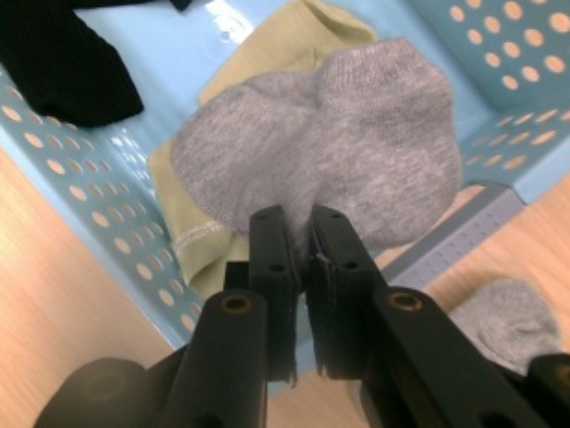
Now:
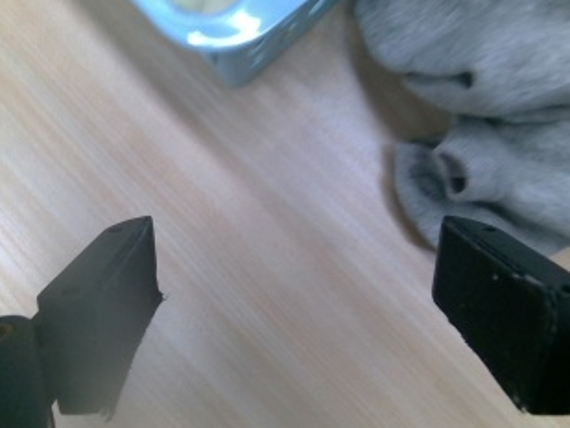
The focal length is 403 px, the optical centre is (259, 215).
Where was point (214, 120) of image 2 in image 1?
hidden
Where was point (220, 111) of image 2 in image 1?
hidden
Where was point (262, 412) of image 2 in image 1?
out of view
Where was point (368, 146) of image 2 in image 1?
hidden
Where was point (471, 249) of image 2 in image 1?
on the gripper
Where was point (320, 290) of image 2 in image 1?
out of view
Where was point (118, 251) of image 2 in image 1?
on the gripper
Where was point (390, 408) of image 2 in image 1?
out of view
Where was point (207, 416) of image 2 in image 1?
out of view
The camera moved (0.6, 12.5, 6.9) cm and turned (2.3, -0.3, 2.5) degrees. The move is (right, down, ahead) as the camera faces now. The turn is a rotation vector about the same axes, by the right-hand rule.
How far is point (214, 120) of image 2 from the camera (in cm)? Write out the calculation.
In image 1: hidden, so can't triangulate
Depth by eye: about 17.9 cm
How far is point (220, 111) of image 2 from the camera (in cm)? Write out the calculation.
In image 1: hidden, so can't triangulate
Depth by eye: about 17.8 cm
